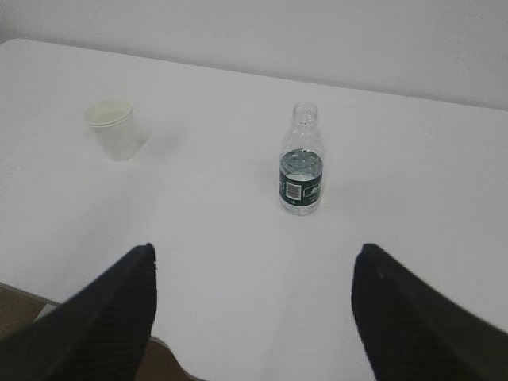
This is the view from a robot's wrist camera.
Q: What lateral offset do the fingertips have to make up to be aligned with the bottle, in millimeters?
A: 71 to the right
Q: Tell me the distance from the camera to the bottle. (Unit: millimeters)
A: 497
